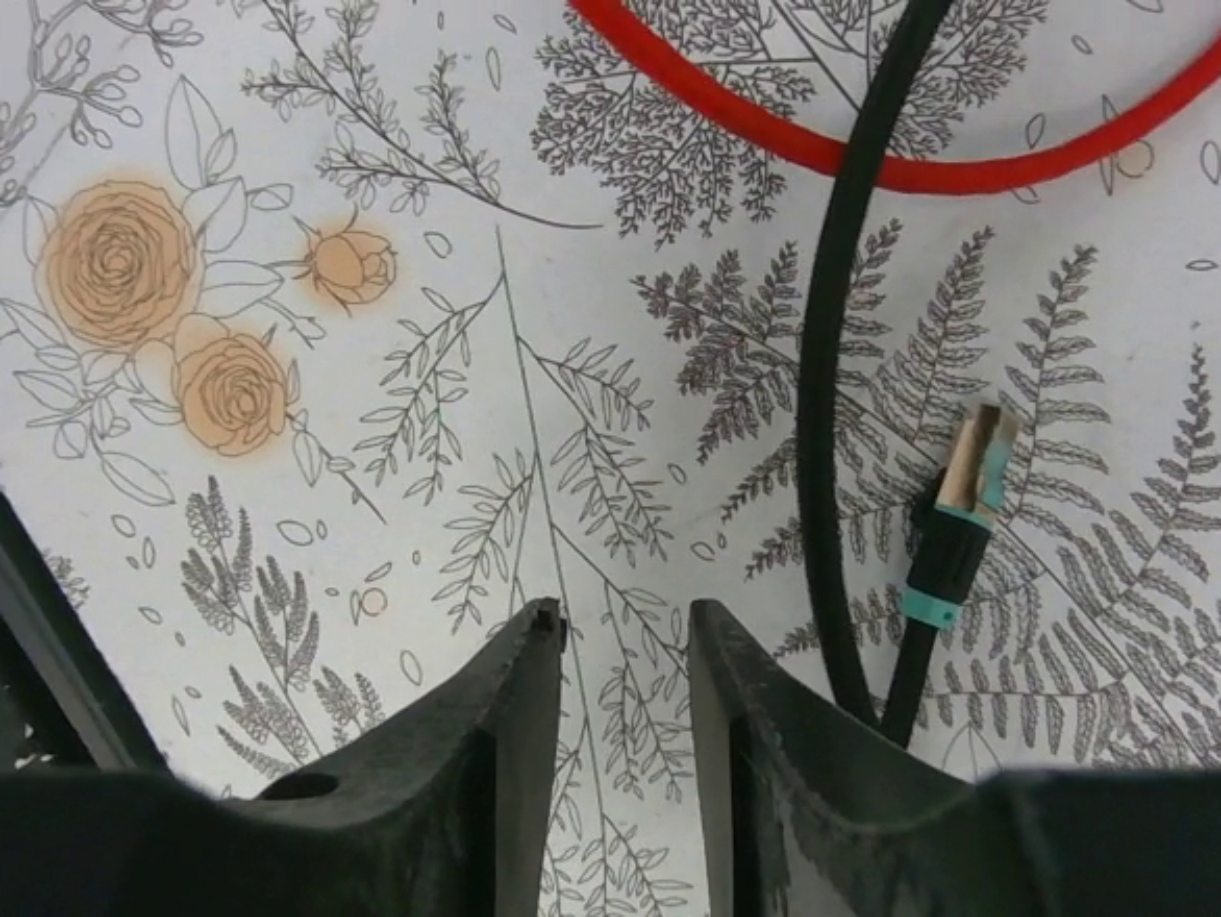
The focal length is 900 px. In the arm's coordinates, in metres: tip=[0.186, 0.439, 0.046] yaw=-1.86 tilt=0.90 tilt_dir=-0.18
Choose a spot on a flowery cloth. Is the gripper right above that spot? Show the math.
Flowery cloth: at (340, 280)
Spot straight below the gripper: (652, 600)
Error right in the picture ≈ -0.068 m
Error up in the picture ≈ 0.070 m
Picture right, in the arm's axes = (cos(yaw), sin(yaw)) = (cos(-1.86), sin(-1.86)) = (-0.285, -0.958)
Picture up, in the arm's axes = (-sin(yaw), cos(yaw)) = (0.958, -0.285)
Move = error right × picture right + error up × picture up = -0.068 × (-0.285, -0.958) + 0.070 × (0.958, -0.285) = (0.086, 0.045) m
Goal = tip + move = (0.186, 0.439) + (0.086, 0.045) = (0.272, 0.484) m
Length of the move = √(0.086² + 0.045²) = 0.097 m
Lined up (within 0.02 m)? 0.097 ≥ 0.02, so no
